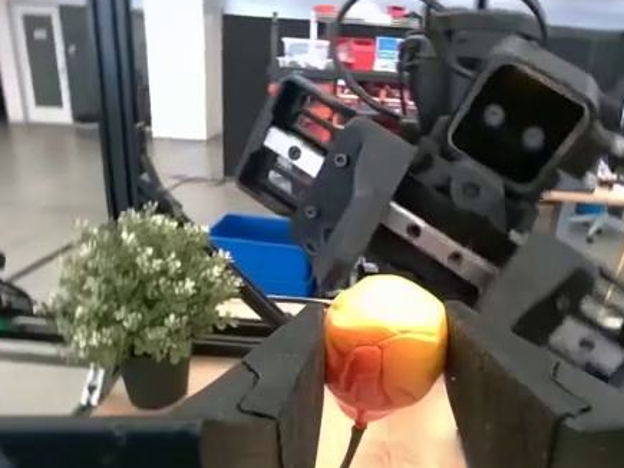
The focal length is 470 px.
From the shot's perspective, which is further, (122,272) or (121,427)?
(122,272)

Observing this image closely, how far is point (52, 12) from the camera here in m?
4.99

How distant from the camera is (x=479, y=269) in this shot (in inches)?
7.30

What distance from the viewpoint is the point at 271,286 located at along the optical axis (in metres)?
2.16

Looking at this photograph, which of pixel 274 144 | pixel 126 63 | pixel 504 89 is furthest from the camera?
pixel 126 63

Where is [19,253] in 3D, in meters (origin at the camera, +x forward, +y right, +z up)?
(2.884, -1.777, -0.118)

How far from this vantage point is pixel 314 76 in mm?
2405

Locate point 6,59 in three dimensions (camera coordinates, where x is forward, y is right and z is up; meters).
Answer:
(5.193, -3.318, 1.896)

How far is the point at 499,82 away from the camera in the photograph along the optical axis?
0.18m

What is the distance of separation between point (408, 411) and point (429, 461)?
0.07 m

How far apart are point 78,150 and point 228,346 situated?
17.578ft

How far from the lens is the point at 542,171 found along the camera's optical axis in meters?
0.19

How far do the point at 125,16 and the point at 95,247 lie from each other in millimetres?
249

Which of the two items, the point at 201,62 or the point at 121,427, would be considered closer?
the point at 121,427

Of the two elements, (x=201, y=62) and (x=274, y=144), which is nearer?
(x=274, y=144)

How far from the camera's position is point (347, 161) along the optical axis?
180 millimetres

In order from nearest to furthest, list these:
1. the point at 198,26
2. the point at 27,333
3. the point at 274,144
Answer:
1. the point at 274,144
2. the point at 27,333
3. the point at 198,26

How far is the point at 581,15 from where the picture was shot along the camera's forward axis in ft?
14.48

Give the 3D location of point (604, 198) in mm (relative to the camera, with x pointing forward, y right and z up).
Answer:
(1956, 1279, 154)

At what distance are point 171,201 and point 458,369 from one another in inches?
19.74

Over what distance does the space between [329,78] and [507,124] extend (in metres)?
2.34

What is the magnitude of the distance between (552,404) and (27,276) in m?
3.04

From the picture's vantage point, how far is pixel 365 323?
96 millimetres
